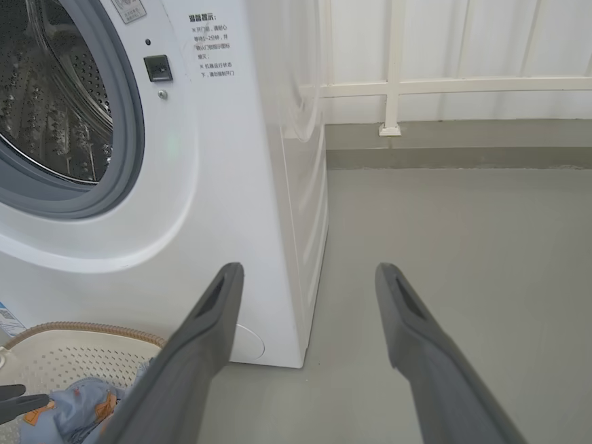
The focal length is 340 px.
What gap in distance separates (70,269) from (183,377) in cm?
48.9

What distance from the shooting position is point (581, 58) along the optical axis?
91.3 cm

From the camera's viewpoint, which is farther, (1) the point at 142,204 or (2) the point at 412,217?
(2) the point at 412,217

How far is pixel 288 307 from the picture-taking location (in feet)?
1.391

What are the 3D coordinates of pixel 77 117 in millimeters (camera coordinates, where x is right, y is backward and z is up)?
(-405, -614, 194)

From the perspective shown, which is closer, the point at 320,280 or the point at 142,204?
the point at 142,204

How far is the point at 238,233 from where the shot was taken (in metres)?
0.364

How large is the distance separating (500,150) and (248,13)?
96.9 centimetres

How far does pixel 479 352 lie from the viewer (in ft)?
1.714

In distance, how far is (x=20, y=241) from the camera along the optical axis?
464 millimetres

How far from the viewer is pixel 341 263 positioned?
72.1cm

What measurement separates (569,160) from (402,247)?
2.102 feet

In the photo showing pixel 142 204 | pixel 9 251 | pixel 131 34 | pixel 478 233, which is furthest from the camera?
pixel 478 233

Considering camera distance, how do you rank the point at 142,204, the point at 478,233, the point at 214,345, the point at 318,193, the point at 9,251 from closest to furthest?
1. the point at 214,345
2. the point at 142,204
3. the point at 9,251
4. the point at 318,193
5. the point at 478,233

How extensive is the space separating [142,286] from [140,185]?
15.0 centimetres

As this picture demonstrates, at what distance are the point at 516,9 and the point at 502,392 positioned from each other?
0.970 meters

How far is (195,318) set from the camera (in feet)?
0.257

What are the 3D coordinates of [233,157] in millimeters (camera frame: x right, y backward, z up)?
(-58, -310, 60)

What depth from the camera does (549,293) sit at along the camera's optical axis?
0.599 m

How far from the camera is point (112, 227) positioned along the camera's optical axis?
0.419 meters

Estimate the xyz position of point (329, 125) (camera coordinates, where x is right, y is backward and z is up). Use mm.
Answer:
(116, -1180, 340)

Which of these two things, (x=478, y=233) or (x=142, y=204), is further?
(x=478, y=233)

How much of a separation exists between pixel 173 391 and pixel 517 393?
56.2cm
